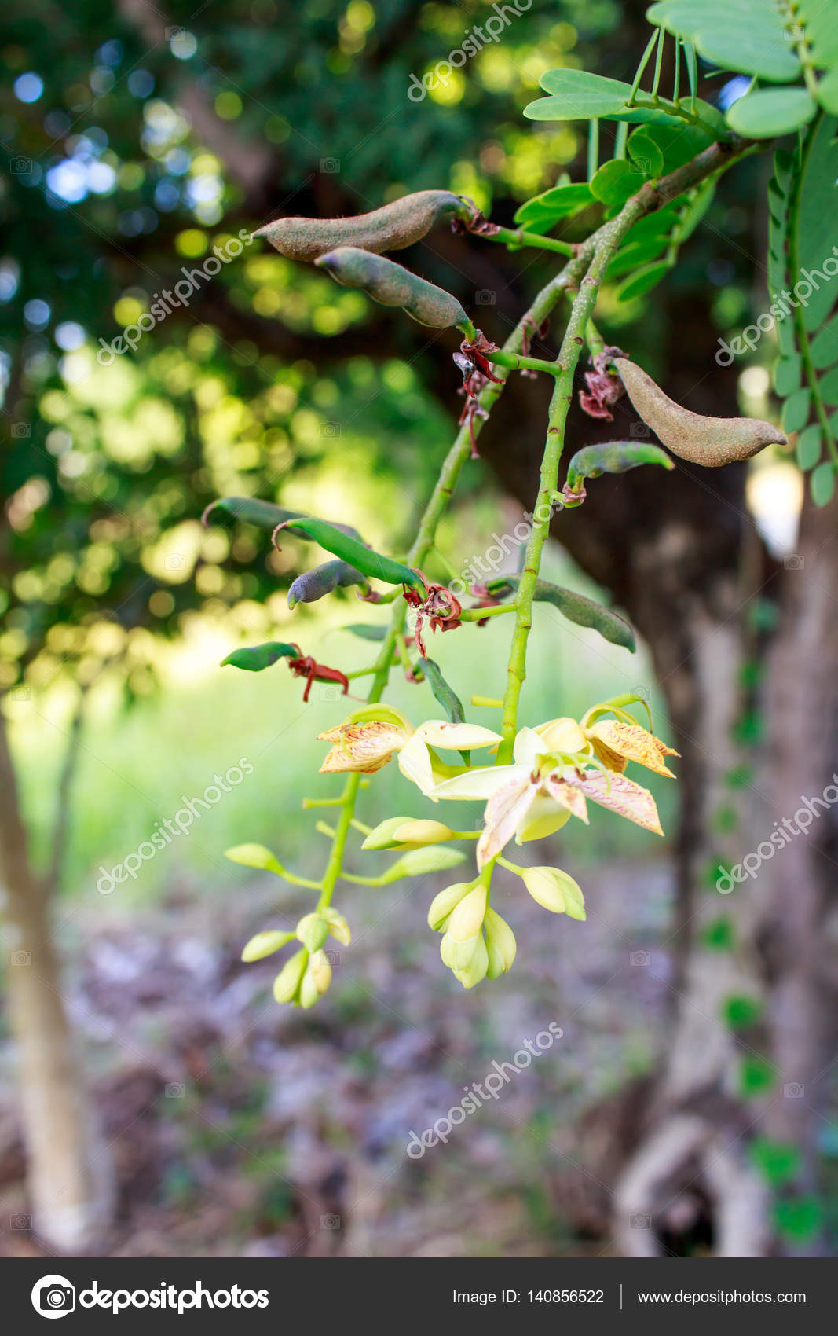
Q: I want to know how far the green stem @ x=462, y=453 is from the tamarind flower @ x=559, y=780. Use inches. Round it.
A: That's roughly 2in.
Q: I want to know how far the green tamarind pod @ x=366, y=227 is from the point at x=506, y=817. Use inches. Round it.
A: That's roughly 3in.
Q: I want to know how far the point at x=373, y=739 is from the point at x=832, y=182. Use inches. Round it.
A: That's roughly 5in.
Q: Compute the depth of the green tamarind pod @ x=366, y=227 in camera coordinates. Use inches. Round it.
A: That's 6in.
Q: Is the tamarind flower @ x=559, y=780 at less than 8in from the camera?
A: yes
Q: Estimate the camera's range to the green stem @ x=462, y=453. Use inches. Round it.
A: Maybe 7in.
